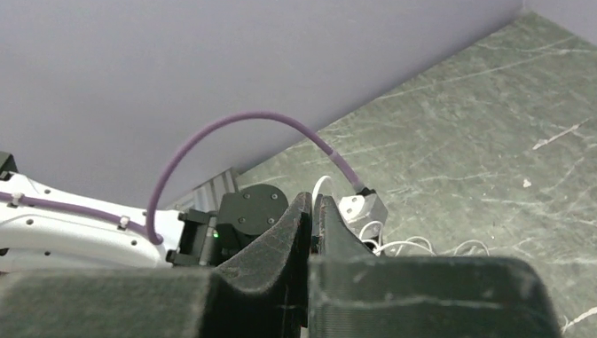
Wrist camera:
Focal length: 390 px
From the surface at (447, 6) to the surface at (280, 132) it is 40.8 cm.
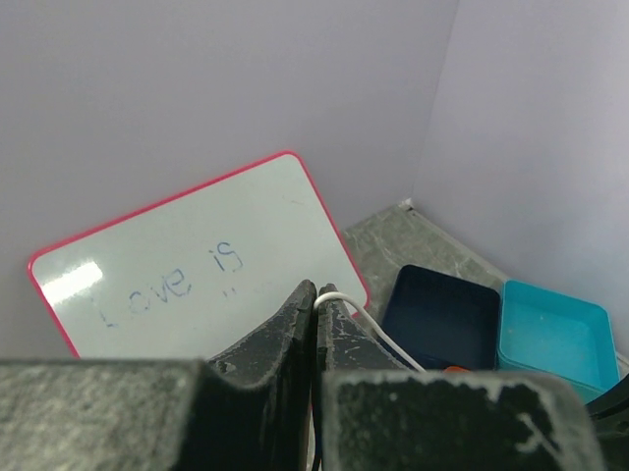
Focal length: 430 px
From the surface at (445, 203) to the surface at (572, 147) it is 31.1 cm.
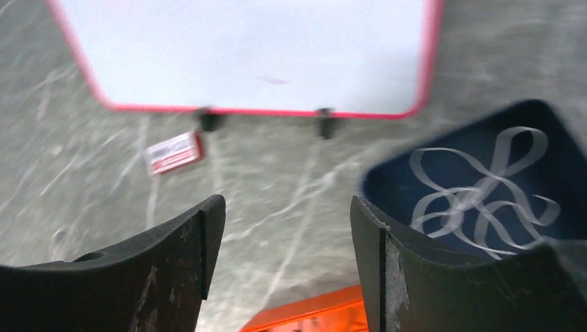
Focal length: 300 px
From the surface at (342, 146) to the surface at (12, 146) it is 51.3 cm.
